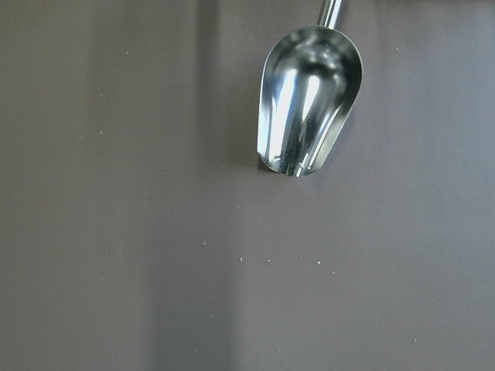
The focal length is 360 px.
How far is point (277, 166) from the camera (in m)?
0.369
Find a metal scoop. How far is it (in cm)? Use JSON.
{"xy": [313, 69], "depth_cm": 36.4}
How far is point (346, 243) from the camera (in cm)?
36.9
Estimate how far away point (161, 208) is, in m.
0.385
